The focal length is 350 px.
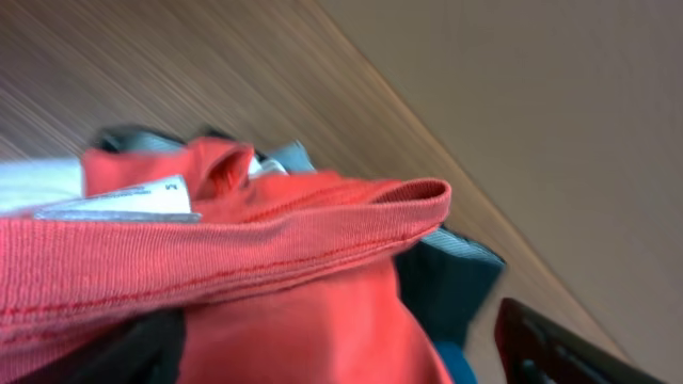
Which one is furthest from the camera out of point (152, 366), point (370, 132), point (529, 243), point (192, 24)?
point (529, 243)

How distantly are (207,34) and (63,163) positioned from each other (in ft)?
0.490

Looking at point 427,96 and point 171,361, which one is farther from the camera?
point 427,96

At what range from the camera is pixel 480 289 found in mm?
207

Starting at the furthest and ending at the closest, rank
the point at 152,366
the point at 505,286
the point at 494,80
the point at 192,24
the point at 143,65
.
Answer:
the point at 505,286, the point at 494,80, the point at 192,24, the point at 143,65, the point at 152,366

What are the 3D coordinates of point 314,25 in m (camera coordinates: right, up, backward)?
(-0.028, 0.169, -0.346)

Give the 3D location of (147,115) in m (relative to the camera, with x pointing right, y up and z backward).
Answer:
(-0.140, 0.056, -0.248)

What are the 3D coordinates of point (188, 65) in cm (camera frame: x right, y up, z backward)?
(-12.2, 10.1, -27.3)

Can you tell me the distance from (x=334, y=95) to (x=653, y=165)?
28.1 centimetres

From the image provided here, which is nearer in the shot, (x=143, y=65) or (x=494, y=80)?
(x=143, y=65)

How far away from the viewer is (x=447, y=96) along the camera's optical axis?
34.6 centimetres

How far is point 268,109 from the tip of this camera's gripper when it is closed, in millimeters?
237

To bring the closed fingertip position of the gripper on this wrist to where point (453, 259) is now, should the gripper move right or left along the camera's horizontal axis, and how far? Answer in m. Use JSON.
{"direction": "right", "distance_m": 0.066}

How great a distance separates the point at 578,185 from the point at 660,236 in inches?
3.45

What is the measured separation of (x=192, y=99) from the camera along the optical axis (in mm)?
267

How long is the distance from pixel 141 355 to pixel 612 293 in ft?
1.669

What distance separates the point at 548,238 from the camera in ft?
1.332

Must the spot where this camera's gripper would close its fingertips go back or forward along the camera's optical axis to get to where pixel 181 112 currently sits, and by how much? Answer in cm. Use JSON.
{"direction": "forward", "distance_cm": 16.6}

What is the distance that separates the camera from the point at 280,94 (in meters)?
0.308

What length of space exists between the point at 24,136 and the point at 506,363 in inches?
10.93

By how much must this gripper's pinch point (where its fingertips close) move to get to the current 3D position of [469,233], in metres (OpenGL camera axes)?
(0.141, -0.010, -0.286)

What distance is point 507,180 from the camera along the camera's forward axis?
37.8 centimetres

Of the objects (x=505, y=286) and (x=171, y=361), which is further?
(x=505, y=286)

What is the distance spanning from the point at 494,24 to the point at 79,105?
31.0 cm

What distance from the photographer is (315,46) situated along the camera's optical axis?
340mm

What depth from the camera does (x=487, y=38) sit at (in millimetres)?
286

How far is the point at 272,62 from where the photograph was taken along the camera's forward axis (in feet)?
1.023
